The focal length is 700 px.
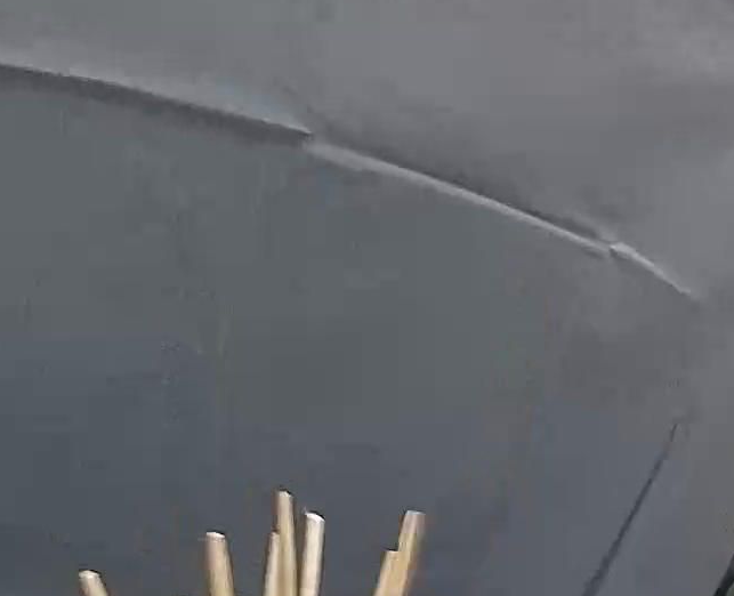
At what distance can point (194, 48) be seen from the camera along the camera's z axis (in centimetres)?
27.4

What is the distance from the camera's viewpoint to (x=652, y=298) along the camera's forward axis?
0.45 metres

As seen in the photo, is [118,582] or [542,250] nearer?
[118,582]

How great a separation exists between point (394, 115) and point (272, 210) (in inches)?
3.00

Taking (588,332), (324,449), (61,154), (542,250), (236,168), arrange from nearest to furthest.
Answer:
1. (61,154)
2. (236,168)
3. (324,449)
4. (542,250)
5. (588,332)

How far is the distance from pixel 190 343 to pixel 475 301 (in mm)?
155

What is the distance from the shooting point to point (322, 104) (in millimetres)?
307

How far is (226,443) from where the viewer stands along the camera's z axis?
0.32 m

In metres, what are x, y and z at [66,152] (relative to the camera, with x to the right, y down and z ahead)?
(-0.113, -0.062, 0.256)

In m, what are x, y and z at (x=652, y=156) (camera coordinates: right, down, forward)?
(0.187, -0.098, 0.425)

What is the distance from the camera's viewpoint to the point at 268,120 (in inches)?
11.67

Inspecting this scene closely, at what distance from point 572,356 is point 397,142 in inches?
7.07

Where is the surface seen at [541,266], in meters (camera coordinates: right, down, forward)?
(0.100, -0.021, 0.394)

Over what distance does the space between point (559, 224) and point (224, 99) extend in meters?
0.20

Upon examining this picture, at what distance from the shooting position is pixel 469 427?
0.40 metres

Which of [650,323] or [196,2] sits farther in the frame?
[650,323]

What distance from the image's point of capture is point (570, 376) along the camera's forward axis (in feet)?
1.41

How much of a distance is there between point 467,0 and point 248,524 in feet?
0.95

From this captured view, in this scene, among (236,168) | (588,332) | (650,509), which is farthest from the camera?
(650,509)

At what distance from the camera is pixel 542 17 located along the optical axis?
35.9 cm

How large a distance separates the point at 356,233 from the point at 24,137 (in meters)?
0.15

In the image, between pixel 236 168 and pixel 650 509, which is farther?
pixel 650 509

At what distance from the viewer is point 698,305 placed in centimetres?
48.6
